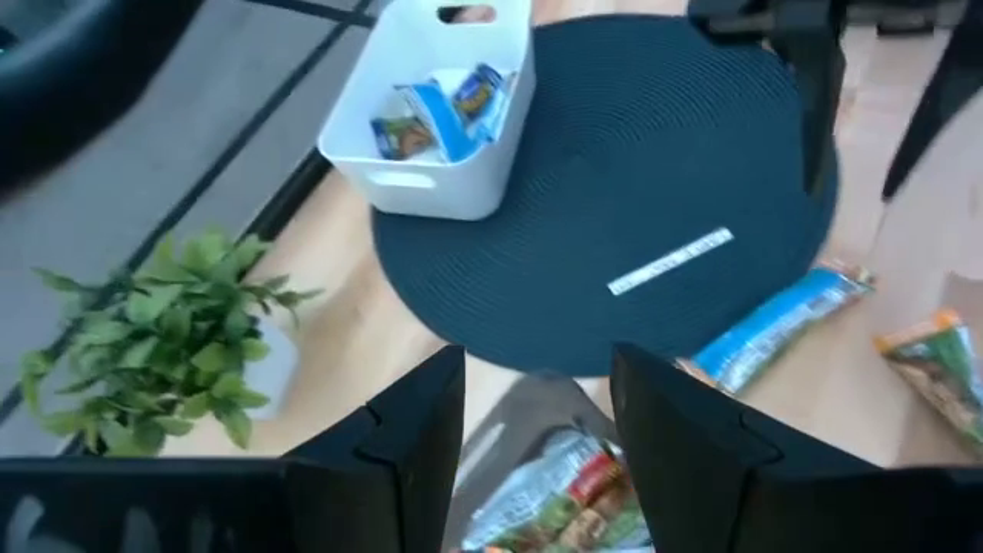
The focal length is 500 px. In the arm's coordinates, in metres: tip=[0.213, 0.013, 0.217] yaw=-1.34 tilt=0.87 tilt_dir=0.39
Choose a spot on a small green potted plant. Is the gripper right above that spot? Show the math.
Small green potted plant: at (169, 343)
Spot straight below the gripper: (577, 482)
Error right in the image ≈ -0.217 m
Error up in the image ≈ 0.066 m
Image right, in the arm's axes = (cos(yaw), sin(yaw)) = (cos(-1.34), sin(-1.34)) = (0.229, -0.973)
Image up, in the arm's axes = (-sin(yaw), cos(yaw)) = (0.973, 0.229)
Move = error right × image right + error up × image up = -0.217 × (0.229, -0.973) + 0.066 × (0.973, 0.229) = (0.015, 0.226) m
Target = tip + move = (0.213, 0.013) + (0.015, 0.226) = (0.228, 0.239) m
Length of the move = √(0.015² + 0.226²) = 0.226 m
Lined up (within 0.02 m)? 0.226 ≥ 0.02, so no
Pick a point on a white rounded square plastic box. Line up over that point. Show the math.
White rounded square plastic box: at (427, 189)
Spot straight below the gripper: (577, 482)
Error right in the image ≈ -0.102 m
Error up in the image ≈ 0.220 m
Image right, in the arm's axes = (cos(yaw), sin(yaw)) = (cos(-1.34), sin(-1.34)) = (0.229, -0.973)
Image up, in the arm's axes = (-sin(yaw), cos(yaw)) = (0.973, 0.229)
Move = error right × image right + error up × image up = -0.102 × (0.229, -0.973) + 0.220 × (0.973, 0.229) = (0.191, 0.150) m
Target = tip + move = (0.213, 0.013) + (0.191, 0.150) = (0.404, 0.163) m
Length of the move = √(0.191² + 0.150²) = 0.243 m
Lined up before moving (within 0.02 m)? 0.243 ≥ 0.02, so no
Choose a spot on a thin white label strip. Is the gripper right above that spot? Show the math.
Thin white label strip: at (718, 237)
Spot straight below the gripper: (577, 482)
Error right in the image ≈ 0.114 m
Error up in the image ≈ 0.170 m
Image right, in the arm's axes = (cos(yaw), sin(yaw)) = (cos(-1.34), sin(-1.34)) = (0.229, -0.973)
Image up, in the arm's axes = (-sin(yaw), cos(yaw)) = (0.973, 0.229)
Move = error right × image right + error up × image up = 0.114 × (0.229, -0.973) + 0.170 × (0.973, 0.229) = (0.192, -0.072) m
Target = tip + move = (0.213, 0.013) + (0.192, -0.072) = (0.405, -0.059) m
Length of the move = √(0.192² + (-0.072)²) = 0.205 m
Lined up (within 0.02 m)? 0.205 ≥ 0.02, so no
